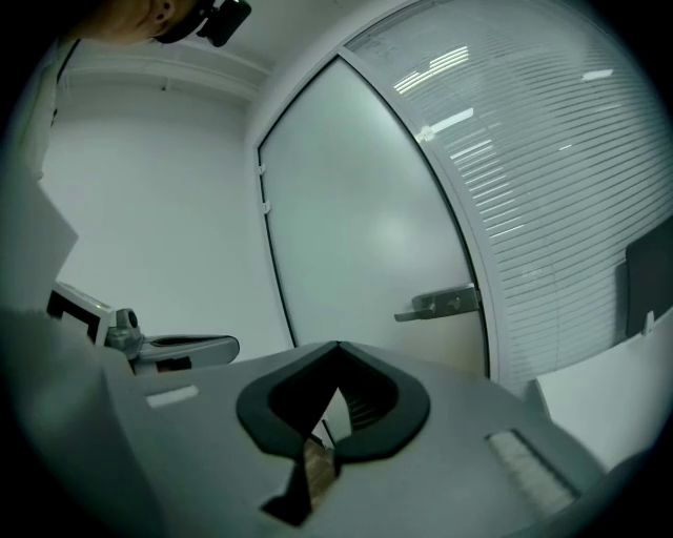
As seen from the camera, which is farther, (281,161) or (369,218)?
(281,161)

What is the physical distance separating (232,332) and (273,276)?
0.412m

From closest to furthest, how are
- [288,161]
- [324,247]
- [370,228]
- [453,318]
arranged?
1. [453,318]
2. [370,228]
3. [324,247]
4. [288,161]

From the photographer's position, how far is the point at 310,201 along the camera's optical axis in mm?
671

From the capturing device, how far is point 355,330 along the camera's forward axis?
556 mm

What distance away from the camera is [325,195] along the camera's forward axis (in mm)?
614

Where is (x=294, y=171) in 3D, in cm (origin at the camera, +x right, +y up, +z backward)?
(-22.5, 49.0, -73.8)

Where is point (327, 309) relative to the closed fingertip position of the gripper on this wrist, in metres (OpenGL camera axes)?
(-0.038, -0.126, -0.533)

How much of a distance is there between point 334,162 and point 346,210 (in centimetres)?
22.3

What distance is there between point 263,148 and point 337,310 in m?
1.277

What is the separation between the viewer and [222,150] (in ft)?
3.402

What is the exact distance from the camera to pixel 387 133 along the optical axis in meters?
0.426

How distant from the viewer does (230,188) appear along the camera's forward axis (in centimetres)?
102.9

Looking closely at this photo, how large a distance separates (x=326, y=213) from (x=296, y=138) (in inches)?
21.85

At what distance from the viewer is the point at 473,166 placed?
28.4 centimetres

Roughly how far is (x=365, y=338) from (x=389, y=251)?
317mm

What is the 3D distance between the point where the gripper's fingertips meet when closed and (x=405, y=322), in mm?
410

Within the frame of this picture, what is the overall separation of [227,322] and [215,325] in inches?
2.91

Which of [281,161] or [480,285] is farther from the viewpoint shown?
[281,161]

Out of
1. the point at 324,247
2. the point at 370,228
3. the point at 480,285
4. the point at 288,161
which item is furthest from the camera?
the point at 288,161

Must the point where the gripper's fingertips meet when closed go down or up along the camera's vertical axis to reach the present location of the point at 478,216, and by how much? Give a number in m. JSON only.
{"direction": "up", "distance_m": 0.167}

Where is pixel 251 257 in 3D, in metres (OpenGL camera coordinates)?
(-0.592, 0.055, -1.006)

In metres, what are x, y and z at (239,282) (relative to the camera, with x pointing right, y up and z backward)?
(-0.620, -0.101, -0.896)

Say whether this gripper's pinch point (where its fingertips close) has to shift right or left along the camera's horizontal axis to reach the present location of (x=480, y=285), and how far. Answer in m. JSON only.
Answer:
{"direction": "right", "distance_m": 0.335}

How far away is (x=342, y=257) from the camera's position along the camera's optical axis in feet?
1.898

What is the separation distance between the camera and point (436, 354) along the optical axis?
384mm

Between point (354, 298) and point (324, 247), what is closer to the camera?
point (354, 298)
